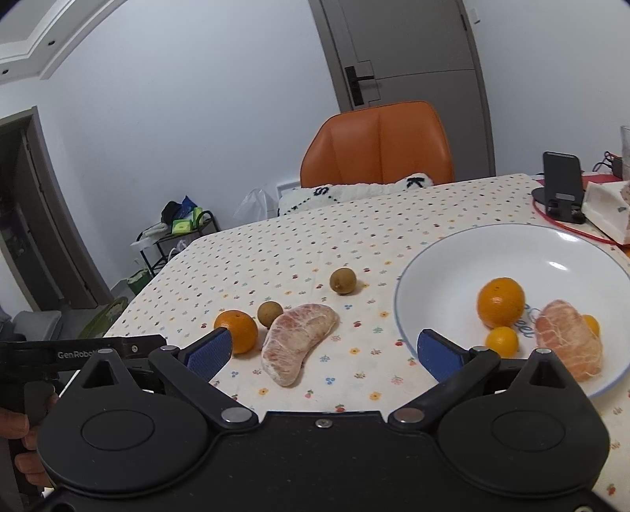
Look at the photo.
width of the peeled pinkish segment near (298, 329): 0.04 m
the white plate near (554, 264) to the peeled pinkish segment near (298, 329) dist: 0.25 m
